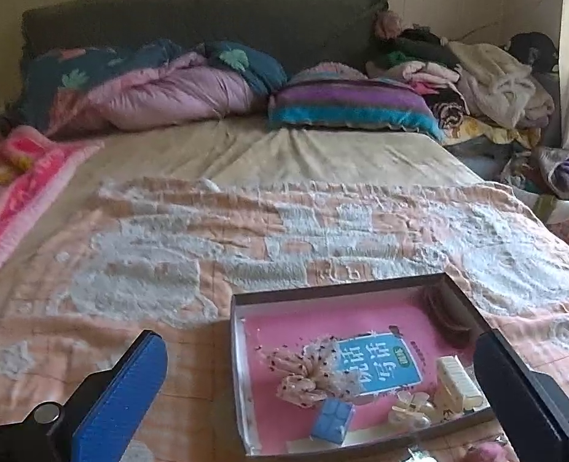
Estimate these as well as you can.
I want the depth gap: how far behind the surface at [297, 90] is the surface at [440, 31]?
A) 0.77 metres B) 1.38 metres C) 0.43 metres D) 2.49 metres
A
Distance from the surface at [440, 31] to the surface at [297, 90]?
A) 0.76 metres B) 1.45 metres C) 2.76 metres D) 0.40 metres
B
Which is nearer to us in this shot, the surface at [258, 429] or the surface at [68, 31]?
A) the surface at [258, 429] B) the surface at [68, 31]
A
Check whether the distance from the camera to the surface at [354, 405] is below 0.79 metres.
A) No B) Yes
B
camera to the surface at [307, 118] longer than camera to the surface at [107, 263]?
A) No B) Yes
B
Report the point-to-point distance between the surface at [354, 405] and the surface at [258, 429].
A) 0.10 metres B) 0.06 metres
A
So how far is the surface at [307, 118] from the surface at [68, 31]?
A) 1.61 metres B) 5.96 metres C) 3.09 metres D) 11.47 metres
A
